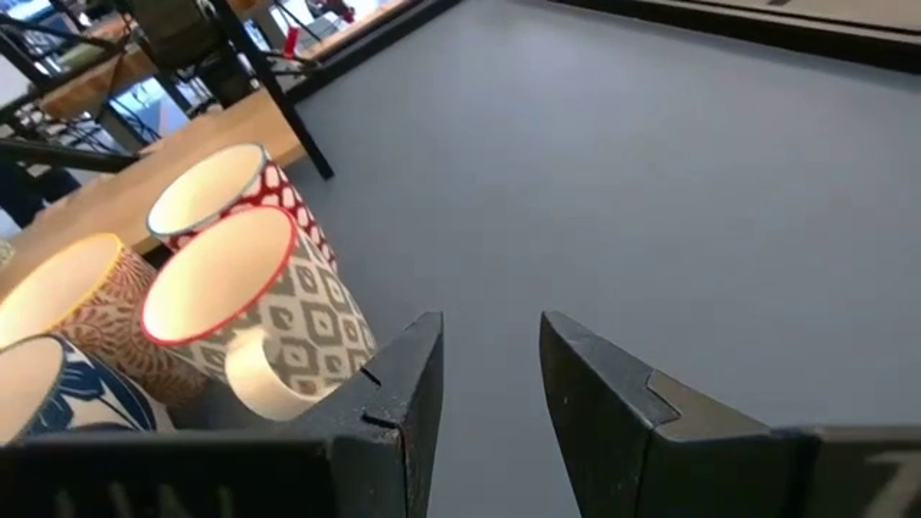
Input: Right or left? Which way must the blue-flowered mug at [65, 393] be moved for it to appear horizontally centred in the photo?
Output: Right
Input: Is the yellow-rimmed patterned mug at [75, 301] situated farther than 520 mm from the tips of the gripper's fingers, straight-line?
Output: No
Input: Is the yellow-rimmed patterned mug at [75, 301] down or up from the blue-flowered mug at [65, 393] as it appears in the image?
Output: Up
